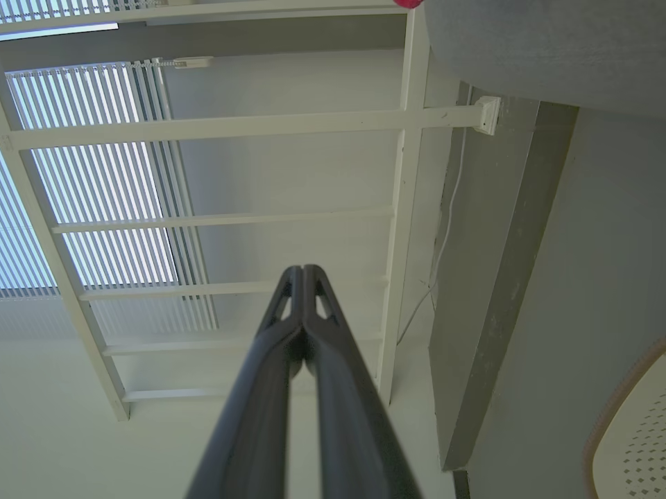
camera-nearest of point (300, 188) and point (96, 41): Point (96, 41)
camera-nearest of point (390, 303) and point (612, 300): Point (612, 300)
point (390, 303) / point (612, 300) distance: 0.613 m
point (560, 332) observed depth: 0.633 m
